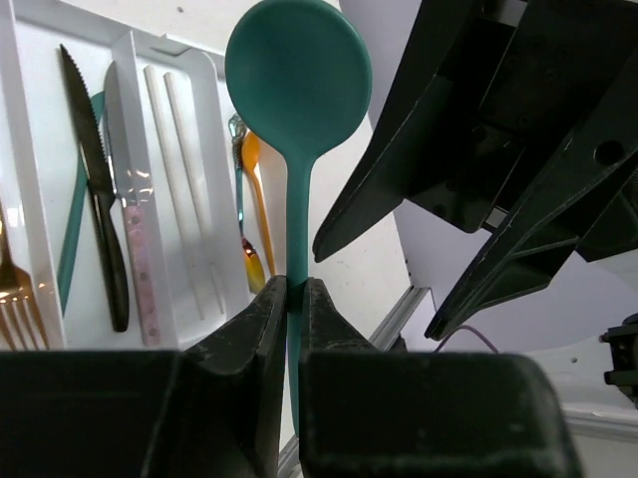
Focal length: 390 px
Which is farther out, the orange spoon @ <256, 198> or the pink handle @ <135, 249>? The orange spoon
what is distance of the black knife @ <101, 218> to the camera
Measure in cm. Approximately 29.7 cm
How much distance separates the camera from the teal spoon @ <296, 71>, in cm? Approximately 10.3 cm
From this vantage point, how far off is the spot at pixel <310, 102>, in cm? Approximately 10.7 cm
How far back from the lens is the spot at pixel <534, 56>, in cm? Approximately 14.8 cm
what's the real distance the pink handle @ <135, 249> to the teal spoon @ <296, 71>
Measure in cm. Approximately 25.9 cm
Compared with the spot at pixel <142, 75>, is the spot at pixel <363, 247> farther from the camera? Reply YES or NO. YES
